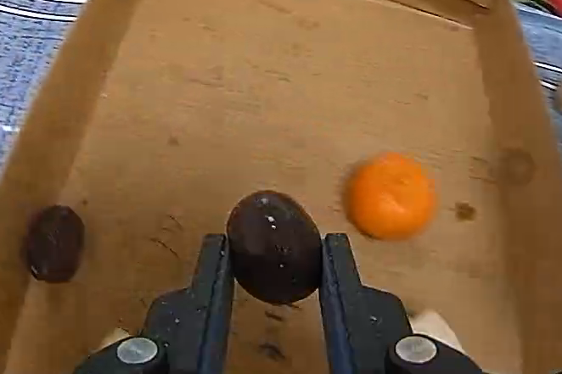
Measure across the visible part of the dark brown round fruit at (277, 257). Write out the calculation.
True size ≈ 2.7 cm
Endpoints: (265, 191), (286, 304)
Apparent size = √((286 - 265)² + (304 - 191)²) = 115 px
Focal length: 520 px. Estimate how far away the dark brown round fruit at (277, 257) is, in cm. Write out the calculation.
Depth = focal length × true size / apparent size = 520 × 2.7 / 115 = 12.2 cm
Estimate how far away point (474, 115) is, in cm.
25.8
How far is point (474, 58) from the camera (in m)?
0.288
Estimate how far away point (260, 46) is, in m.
0.255
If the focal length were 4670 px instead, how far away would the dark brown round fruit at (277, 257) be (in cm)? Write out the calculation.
Depth = focal length × true size / apparent size = 4670 × 2.7 / 115 = 109.6 cm
